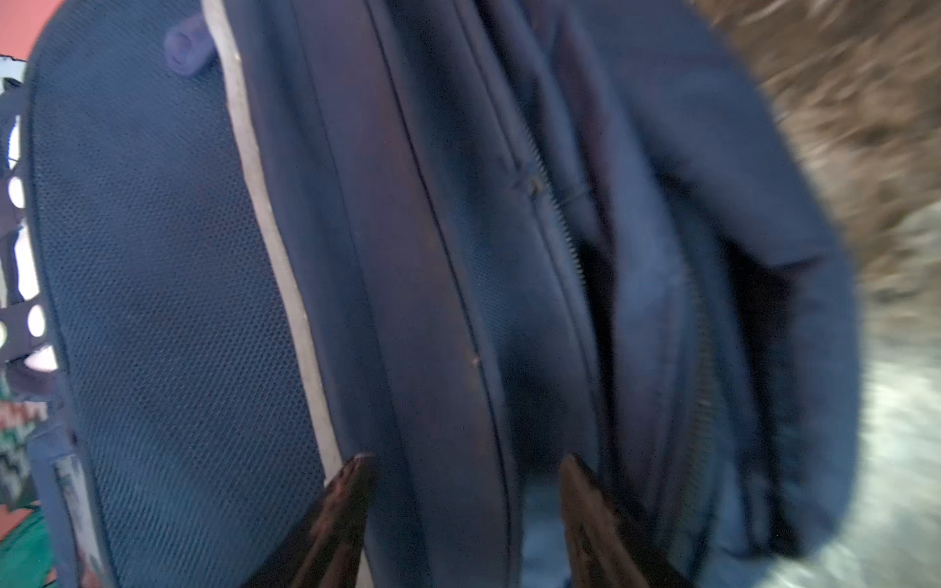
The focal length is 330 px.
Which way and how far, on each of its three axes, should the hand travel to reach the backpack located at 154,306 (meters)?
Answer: 0.107 m left, 0.030 m up and 0.037 m forward in the hand's frame.
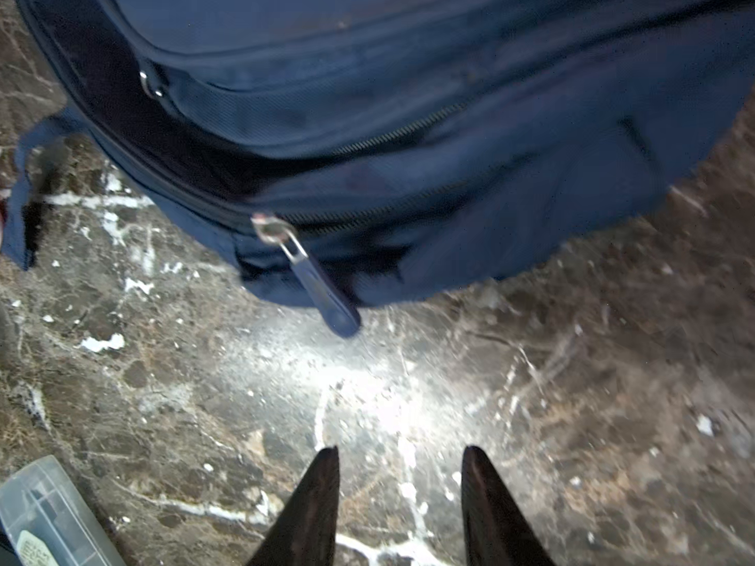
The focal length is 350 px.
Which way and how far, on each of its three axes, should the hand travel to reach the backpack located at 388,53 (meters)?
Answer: 0.003 m left, 0.095 m up and 0.067 m forward in the hand's frame.
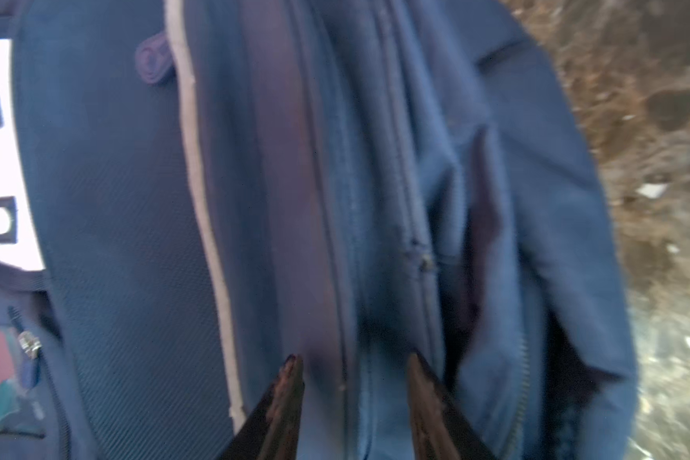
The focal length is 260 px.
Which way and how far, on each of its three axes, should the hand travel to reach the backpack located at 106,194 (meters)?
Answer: 0.122 m left, 0.039 m up and 0.059 m forward in the hand's frame.
